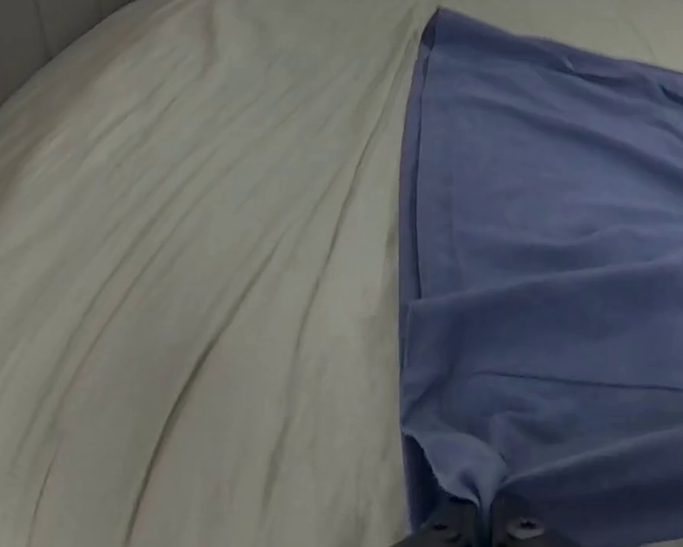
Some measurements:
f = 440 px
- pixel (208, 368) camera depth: 19.0 centimeters.
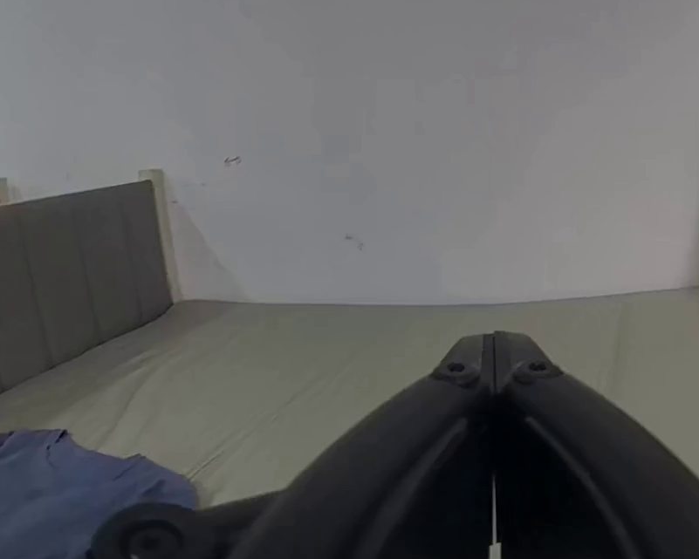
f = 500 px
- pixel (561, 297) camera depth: 112.9 centimeters.
